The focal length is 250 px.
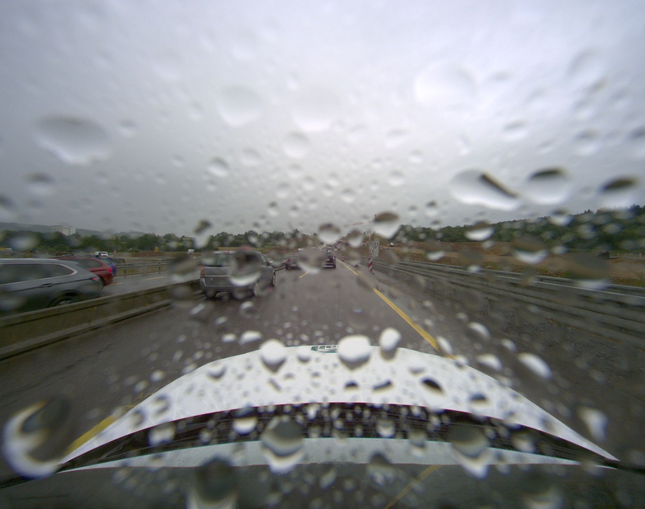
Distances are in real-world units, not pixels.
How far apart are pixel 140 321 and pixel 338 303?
201 inches

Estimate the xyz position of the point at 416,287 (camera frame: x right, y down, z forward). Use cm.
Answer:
(414, 141, 1097)

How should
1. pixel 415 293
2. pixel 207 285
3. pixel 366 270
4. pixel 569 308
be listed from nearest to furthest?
pixel 569 308, pixel 207 285, pixel 415 293, pixel 366 270

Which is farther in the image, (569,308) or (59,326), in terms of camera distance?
(59,326)

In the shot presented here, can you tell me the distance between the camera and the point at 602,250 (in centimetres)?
2807

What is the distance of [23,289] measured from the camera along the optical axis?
470 centimetres

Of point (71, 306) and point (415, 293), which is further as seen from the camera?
point (415, 293)

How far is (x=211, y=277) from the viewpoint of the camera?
7.50 m

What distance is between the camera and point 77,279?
5789mm

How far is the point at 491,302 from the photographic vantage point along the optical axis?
246 inches

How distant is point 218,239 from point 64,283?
3395mm

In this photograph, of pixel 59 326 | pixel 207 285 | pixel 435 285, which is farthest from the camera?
pixel 435 285

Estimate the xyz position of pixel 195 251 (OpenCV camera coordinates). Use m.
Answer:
(-3.85, -0.08, 7.64)

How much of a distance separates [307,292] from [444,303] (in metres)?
4.69

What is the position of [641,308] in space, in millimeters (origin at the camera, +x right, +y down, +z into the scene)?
(3940, 654, 3019)

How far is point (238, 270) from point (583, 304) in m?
7.55

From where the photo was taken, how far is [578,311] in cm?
376

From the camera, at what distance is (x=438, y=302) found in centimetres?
746

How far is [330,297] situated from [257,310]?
256 centimetres

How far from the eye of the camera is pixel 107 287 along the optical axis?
21.4 feet

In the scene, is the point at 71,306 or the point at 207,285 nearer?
the point at 71,306

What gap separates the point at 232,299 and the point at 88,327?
10.3 ft

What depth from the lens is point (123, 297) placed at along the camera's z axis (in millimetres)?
5926
